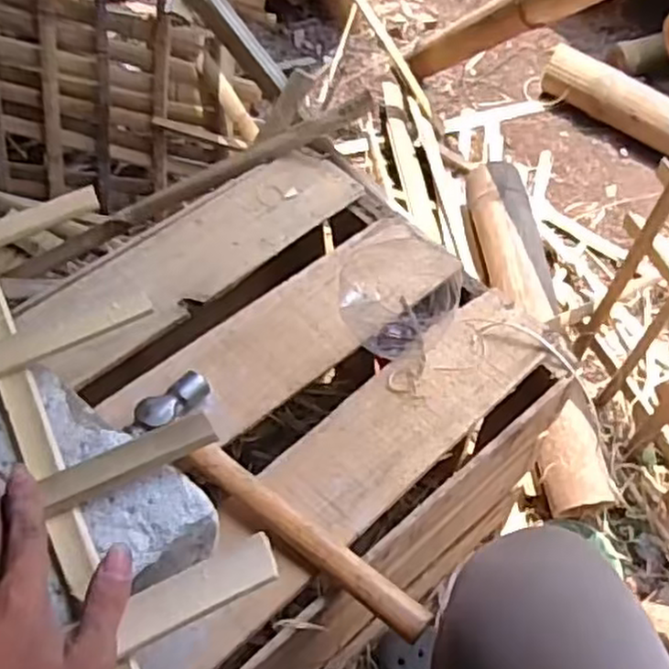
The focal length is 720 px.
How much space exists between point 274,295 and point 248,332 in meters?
0.04

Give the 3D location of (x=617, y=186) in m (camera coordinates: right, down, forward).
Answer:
(0.499, -0.252, 1.217)

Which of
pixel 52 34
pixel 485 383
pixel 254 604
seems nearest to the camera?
pixel 254 604

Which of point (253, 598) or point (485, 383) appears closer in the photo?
point (253, 598)

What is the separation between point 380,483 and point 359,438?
4.4cm

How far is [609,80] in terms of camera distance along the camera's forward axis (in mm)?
1242

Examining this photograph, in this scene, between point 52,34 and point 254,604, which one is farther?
point 52,34

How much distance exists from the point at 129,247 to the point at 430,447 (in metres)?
0.34

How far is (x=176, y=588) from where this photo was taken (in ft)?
1.32

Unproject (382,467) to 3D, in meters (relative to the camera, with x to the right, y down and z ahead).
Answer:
(0.042, 0.107, 0.555)

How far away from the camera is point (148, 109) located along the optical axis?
1.10 meters

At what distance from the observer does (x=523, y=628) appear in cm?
34.5

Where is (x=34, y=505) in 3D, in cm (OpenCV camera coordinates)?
(-16.3, 10.0, 42.6)

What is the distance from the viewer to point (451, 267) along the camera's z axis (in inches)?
26.37

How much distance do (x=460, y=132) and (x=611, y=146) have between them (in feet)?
0.92

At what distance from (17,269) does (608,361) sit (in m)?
0.75

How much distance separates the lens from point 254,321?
2.094ft

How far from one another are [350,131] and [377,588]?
0.94m

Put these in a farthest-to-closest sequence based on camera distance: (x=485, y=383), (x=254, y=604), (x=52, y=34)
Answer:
1. (x=52, y=34)
2. (x=485, y=383)
3. (x=254, y=604)

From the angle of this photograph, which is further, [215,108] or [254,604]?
[215,108]

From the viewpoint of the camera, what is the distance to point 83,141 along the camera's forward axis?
112.7cm

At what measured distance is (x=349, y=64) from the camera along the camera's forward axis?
1.38m

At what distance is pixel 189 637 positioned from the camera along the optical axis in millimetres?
473
